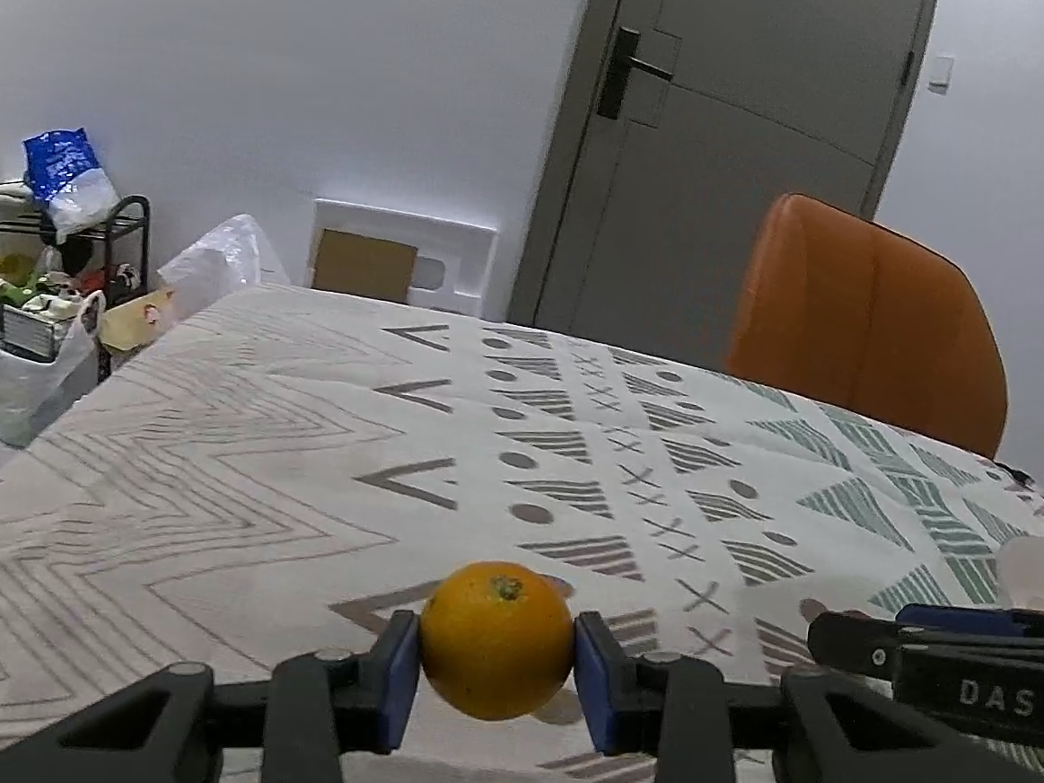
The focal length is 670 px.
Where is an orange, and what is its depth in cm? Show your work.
Pixel: (494, 624)
Edges: (496, 562), (496, 719)
Size in the image = 719 − 562 = 157 px
Physical size ≈ 3.5 cm
Depth = focal length × physical size / size in the image = 670 × 3.5 / 157 = 14.9 cm
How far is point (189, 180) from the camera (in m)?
1.487
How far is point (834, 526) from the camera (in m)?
0.332
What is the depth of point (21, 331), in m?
1.250
